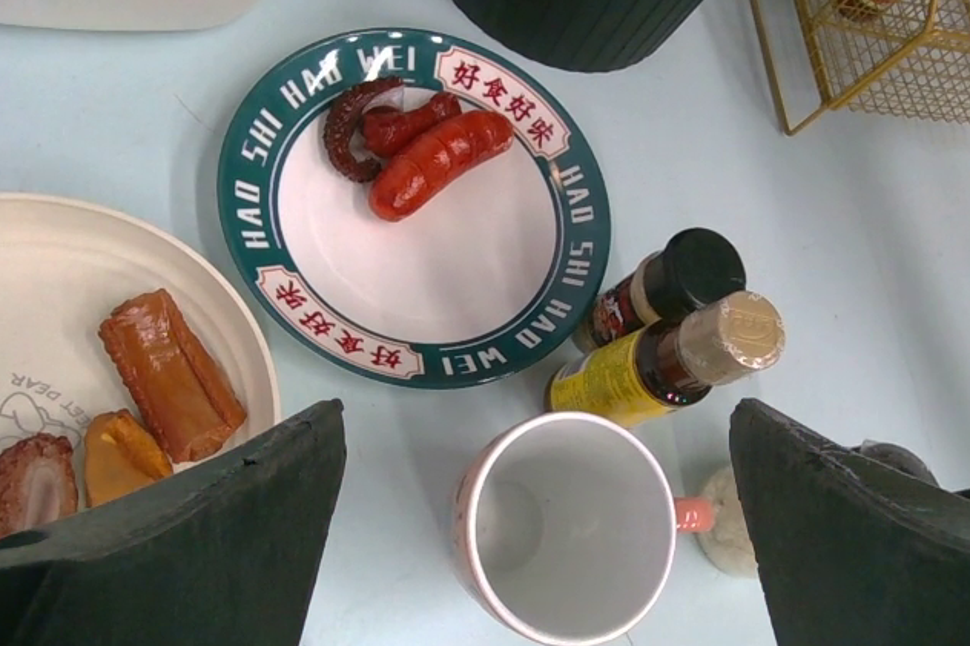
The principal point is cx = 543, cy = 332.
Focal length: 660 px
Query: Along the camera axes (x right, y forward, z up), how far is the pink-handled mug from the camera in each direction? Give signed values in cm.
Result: (1.2, 30.2, -8.2)
